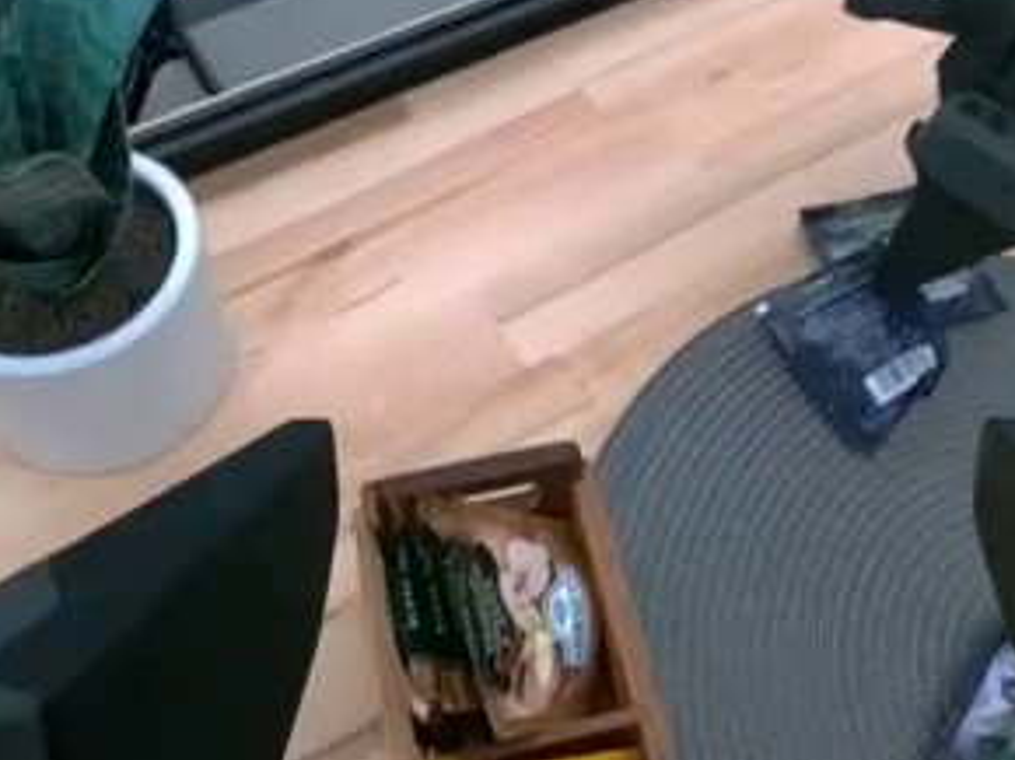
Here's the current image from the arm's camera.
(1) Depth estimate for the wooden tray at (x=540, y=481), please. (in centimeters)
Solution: 36.0 centimeters
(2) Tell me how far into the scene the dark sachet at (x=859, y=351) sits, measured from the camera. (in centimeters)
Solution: 44.4 centimeters
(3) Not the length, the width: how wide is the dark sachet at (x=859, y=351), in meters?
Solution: 0.048 meters
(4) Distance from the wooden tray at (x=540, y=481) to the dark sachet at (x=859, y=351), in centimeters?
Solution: 15.4 centimeters
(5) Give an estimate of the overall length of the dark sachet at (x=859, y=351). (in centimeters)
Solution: 6.9 centimeters
